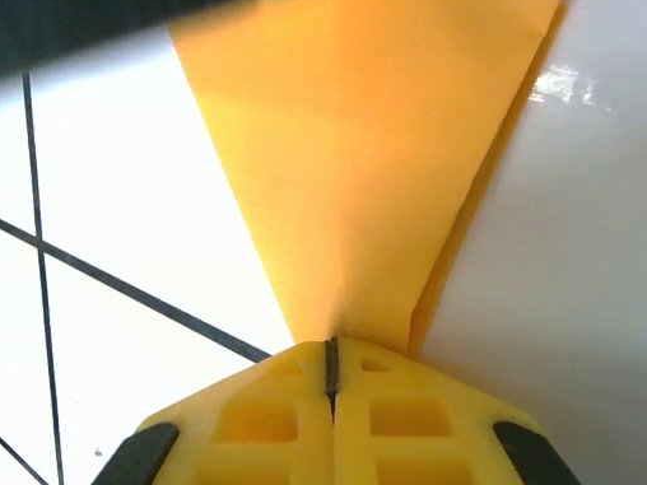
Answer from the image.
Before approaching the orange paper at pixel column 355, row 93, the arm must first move 3 millimeters right and 51 millimeters up.
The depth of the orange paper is 76 millimeters.
